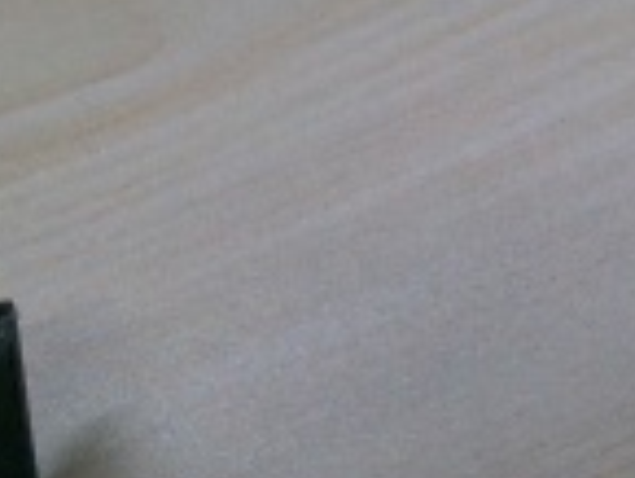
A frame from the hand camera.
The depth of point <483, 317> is 10.7 cm.
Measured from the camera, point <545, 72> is 12.2 cm away.
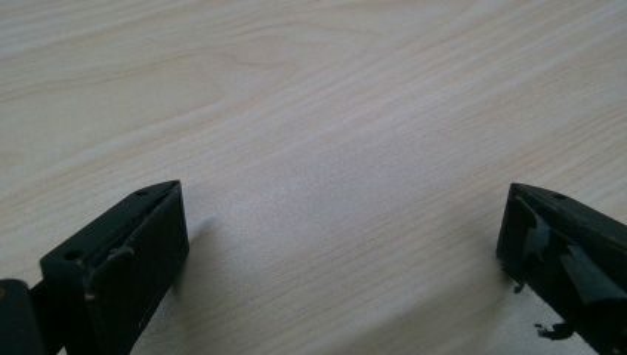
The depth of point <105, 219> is 6.8 cm.
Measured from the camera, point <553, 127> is 11.7 cm away.
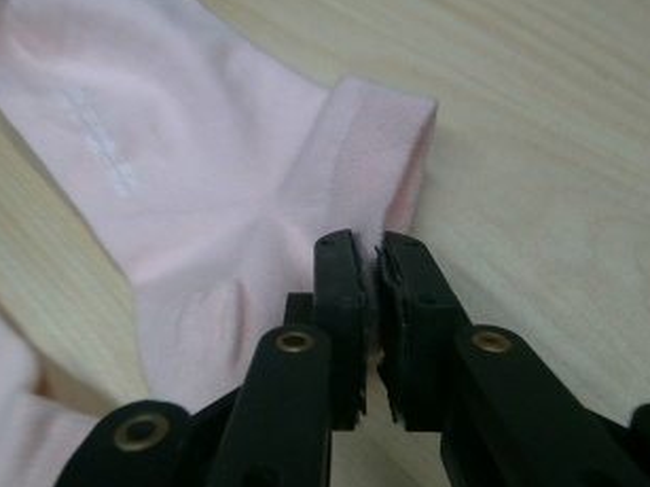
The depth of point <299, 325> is 7.5 cm.
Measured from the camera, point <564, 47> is 14.2 cm away.
